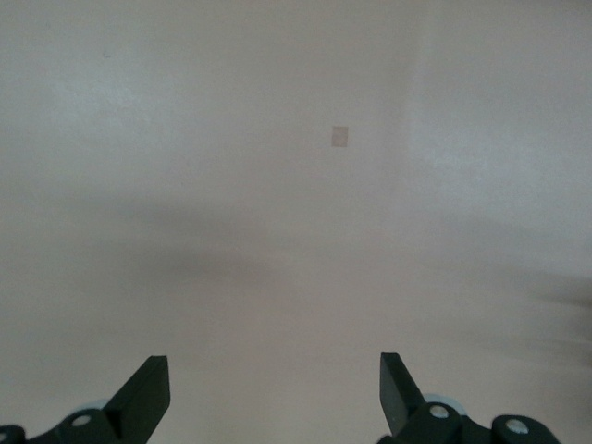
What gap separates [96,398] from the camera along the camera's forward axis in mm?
614

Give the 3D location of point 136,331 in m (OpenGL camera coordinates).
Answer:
(-0.271, -0.176, -0.594)

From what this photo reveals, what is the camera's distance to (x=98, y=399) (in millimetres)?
614

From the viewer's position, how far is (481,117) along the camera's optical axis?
519mm

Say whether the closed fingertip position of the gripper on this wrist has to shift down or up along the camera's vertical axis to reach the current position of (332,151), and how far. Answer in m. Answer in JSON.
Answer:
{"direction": "up", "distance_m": 0.174}

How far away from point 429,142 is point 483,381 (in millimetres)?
390

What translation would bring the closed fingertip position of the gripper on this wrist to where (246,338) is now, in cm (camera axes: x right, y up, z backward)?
(-7.5, -12.1, -42.1)

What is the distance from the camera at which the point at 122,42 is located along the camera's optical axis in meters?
0.533

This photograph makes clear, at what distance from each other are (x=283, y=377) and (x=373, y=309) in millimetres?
188

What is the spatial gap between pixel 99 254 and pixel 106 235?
3.5cm

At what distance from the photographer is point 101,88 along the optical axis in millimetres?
544

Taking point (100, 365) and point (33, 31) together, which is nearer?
point (33, 31)

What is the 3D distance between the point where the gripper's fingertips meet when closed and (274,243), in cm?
40.0

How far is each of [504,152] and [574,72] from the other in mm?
141

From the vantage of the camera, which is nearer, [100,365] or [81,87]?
[81,87]

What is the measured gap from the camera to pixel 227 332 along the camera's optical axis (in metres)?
0.585

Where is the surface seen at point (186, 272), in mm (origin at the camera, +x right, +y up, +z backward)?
(-181, -75, -576)

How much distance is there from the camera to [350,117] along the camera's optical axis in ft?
1.738

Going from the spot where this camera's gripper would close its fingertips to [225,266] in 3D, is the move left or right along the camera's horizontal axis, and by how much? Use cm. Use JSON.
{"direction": "left", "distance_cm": 10.7}

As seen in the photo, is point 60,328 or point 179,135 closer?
point 179,135

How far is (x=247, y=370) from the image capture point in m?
0.592

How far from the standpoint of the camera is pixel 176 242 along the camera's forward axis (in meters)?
0.570

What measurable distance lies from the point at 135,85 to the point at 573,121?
0.649 m

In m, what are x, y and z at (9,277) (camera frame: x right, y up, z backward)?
(-0.483, -0.087, -0.593)

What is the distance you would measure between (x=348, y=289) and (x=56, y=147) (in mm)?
511
